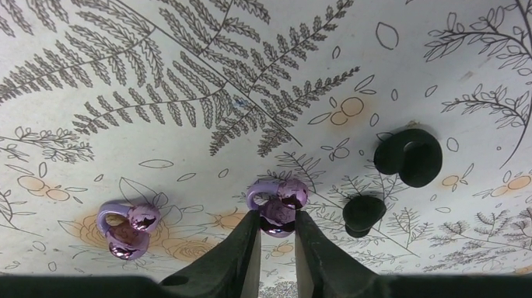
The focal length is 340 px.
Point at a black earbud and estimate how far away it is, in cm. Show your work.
Position in the image: (407, 154)
Endpoints: (382, 142), (440, 169)
Apparent size = sqrt((440 - 382)^2 + (169 - 142)^2) = 64 px
Real size: about 2.6 cm
Distance = focal length * real size / apparent size = 340 * 2.6 / 64 = 13.8 cm
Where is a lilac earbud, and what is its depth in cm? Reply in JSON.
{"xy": [128, 235], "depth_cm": 14.9}
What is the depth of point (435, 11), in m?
0.09
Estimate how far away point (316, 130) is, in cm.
12.5
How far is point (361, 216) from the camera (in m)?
0.16
